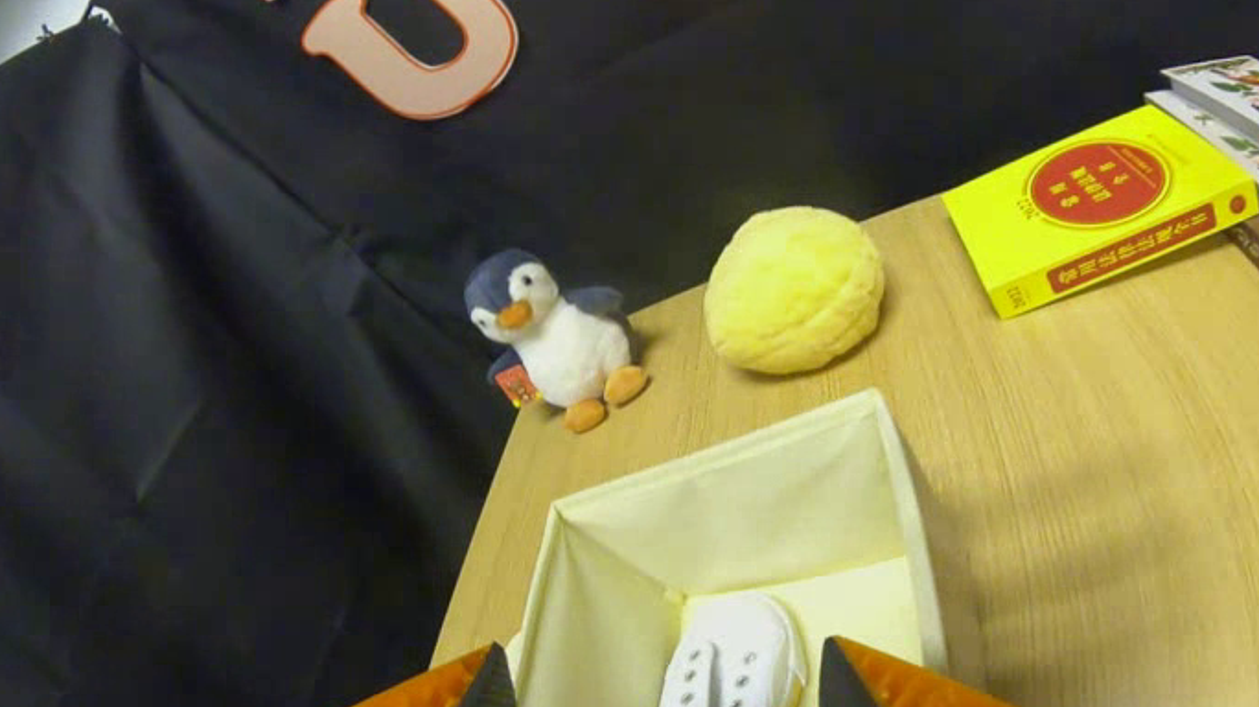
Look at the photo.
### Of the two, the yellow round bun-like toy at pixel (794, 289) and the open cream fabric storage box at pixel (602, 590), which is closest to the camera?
The open cream fabric storage box.

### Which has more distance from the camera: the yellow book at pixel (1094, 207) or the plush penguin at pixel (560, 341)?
The plush penguin.

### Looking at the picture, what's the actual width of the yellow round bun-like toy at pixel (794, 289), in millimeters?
154 millimeters.

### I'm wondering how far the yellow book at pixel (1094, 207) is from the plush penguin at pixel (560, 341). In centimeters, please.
53.8 centimeters.

